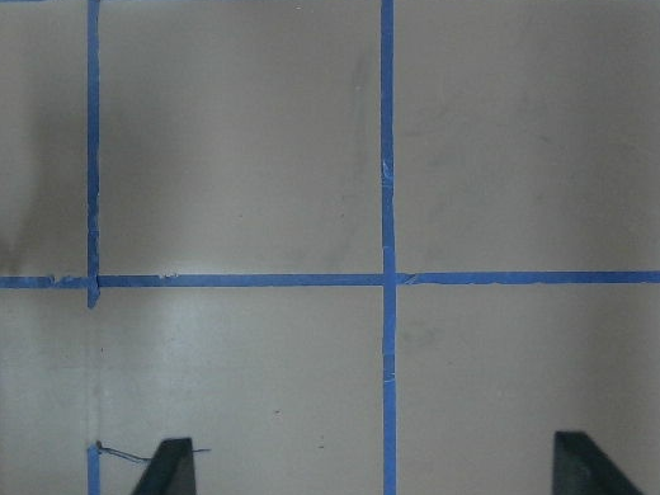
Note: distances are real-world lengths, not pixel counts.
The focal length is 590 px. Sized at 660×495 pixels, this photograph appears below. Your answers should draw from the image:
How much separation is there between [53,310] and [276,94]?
25.8 cm

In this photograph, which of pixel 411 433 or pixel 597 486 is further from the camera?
pixel 411 433

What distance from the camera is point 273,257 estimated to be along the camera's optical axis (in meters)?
0.489

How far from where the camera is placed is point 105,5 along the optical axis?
0.484 metres

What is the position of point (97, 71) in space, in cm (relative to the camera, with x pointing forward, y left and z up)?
(48.6, 19.3, 14.6)

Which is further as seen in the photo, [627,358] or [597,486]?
[627,358]

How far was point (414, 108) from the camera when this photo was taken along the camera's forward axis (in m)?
0.485

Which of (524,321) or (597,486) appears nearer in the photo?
(597,486)

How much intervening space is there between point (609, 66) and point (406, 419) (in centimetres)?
33.6

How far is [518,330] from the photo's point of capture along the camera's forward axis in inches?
19.30

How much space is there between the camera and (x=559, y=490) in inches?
5.63

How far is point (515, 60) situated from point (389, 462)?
0.349 m

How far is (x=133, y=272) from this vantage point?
0.490 m

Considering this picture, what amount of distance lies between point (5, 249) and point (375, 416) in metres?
0.338

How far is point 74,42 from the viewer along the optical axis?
1.592ft

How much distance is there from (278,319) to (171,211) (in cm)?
12.6

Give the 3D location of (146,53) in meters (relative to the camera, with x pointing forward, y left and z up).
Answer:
(0.485, 0.152, 0.160)

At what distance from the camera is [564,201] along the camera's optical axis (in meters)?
0.487

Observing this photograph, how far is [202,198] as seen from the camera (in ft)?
1.602

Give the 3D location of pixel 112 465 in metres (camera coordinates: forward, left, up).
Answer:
(0.495, 0.182, -0.182)

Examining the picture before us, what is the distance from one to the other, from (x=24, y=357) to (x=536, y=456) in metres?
0.433
